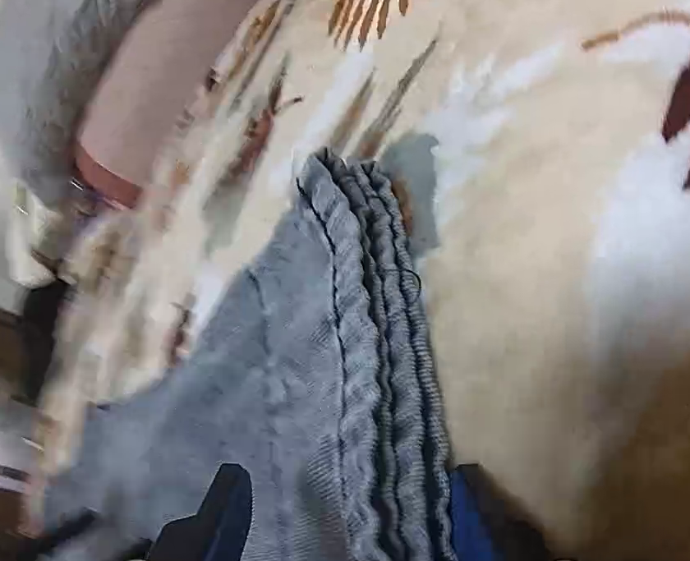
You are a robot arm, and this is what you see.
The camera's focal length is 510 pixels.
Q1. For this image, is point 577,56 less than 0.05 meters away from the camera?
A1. Nope

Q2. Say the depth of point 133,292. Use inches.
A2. 22.2 inches.

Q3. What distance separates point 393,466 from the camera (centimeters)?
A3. Roughly 11.6 centimeters.

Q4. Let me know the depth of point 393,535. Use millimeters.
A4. It's about 107 millimeters away.

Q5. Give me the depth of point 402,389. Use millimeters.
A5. It's 126 millimeters away.

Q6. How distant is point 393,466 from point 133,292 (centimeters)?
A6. approx 51.9 centimeters

